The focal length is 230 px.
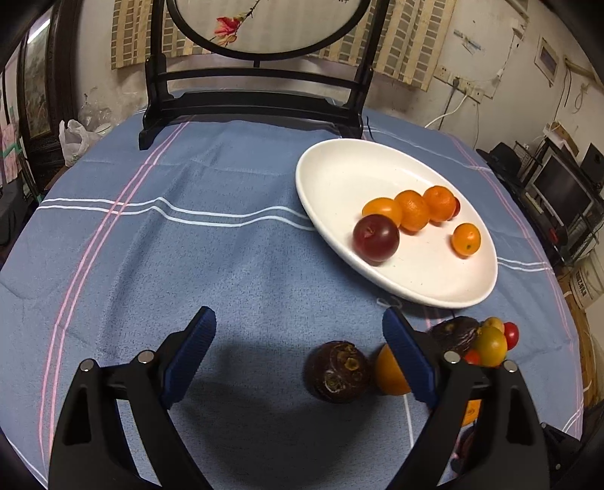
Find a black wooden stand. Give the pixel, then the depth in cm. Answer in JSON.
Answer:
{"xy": [248, 109], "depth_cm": 32.4}

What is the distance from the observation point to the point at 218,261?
0.176m

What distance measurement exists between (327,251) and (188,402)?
0.161 meters

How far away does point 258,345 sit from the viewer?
0.466ft

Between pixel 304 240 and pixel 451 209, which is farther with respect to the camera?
pixel 451 209

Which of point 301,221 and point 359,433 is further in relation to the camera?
point 301,221

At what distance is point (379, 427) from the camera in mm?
114

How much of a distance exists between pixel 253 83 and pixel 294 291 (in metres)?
1.011

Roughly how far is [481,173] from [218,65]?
1.050 metres

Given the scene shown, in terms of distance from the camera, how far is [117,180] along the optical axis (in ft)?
0.710

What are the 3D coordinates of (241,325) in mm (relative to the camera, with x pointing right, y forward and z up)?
(-39, 148, -52)

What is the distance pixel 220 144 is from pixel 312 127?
17.3cm

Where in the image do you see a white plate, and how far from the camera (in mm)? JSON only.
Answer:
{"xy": [339, 169], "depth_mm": 270}

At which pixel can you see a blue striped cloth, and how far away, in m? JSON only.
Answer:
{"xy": [234, 264], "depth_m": 0.176}

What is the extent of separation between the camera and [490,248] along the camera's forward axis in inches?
8.36

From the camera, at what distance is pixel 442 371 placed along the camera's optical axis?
0.064 meters

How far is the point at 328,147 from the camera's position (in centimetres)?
26.3

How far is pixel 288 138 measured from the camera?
0.334m

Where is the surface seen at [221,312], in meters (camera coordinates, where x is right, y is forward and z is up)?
(-0.053, 0.151, -0.044)
